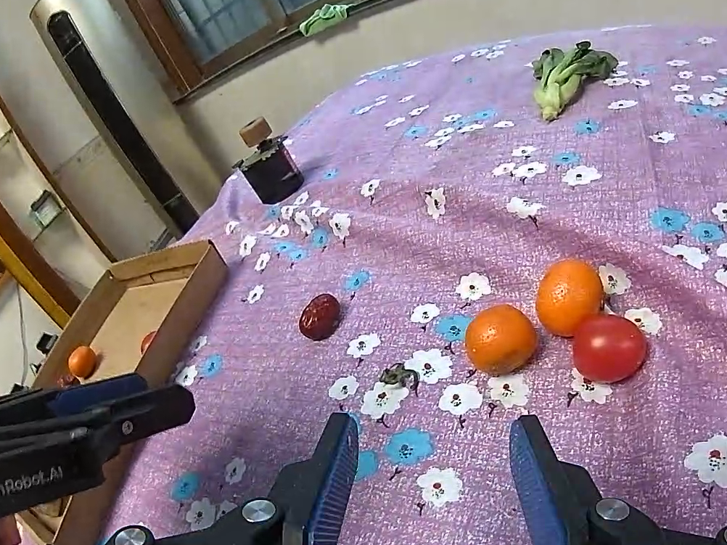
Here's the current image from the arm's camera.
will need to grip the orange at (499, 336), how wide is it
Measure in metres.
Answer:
0.032 m
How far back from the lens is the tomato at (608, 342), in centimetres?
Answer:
17.4 cm
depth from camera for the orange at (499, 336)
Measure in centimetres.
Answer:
19.5 cm
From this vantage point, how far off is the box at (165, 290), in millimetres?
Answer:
414 mm
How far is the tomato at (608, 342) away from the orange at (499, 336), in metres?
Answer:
0.048 m
